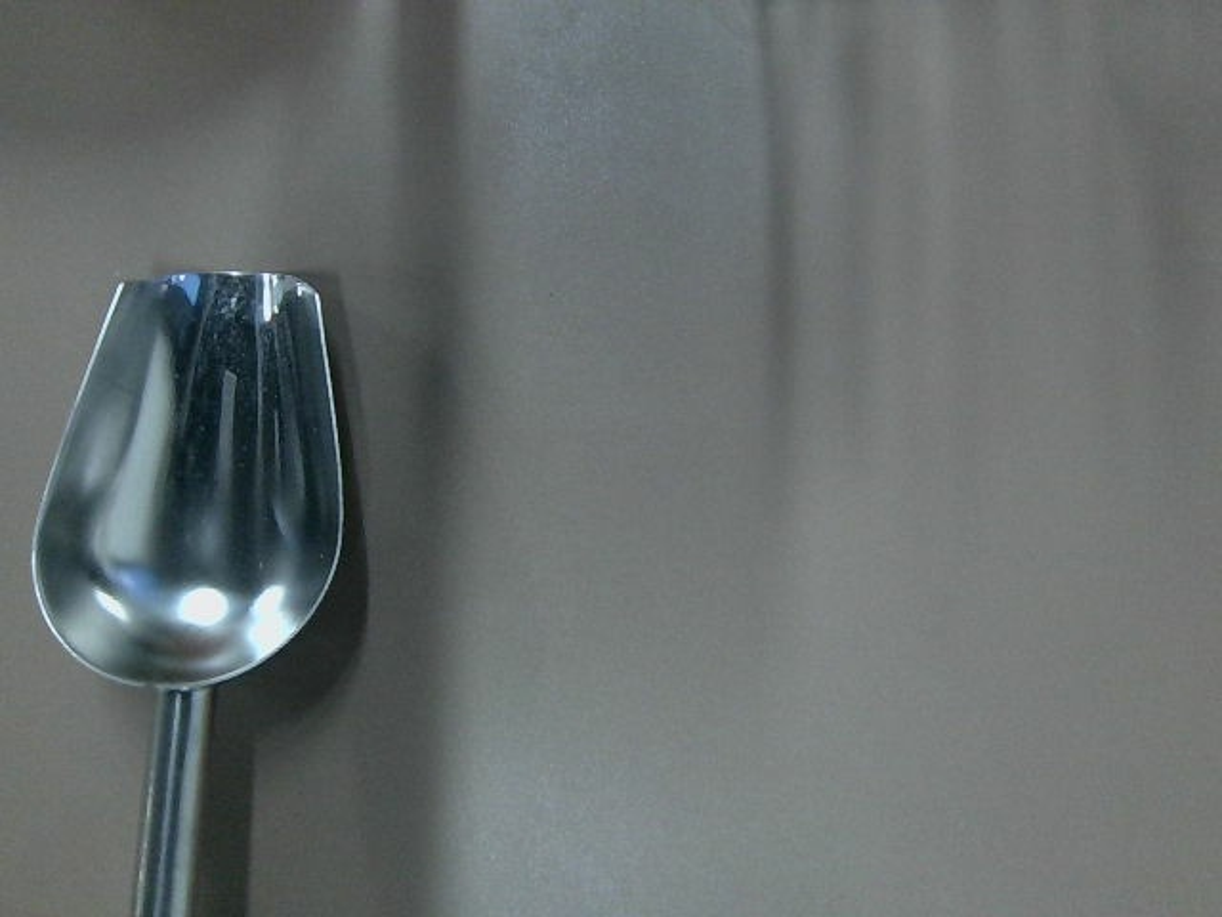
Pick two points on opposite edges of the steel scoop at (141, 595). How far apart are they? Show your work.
Physical size ~ 9.0 cm
Edge pixels: (37, 595), (329, 595)
Apparent size = 329 - 37 = 292 px
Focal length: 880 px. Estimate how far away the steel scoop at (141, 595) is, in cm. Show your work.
Depth = focal length * physical size / apparent size = 880 * 9.0 / 292 = 27.1 cm
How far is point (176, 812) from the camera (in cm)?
27.2
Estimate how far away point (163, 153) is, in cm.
32.8
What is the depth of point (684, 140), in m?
0.336
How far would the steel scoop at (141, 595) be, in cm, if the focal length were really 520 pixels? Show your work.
Depth = focal length * physical size / apparent size = 520 * 9.0 / 292 = 16.0 cm
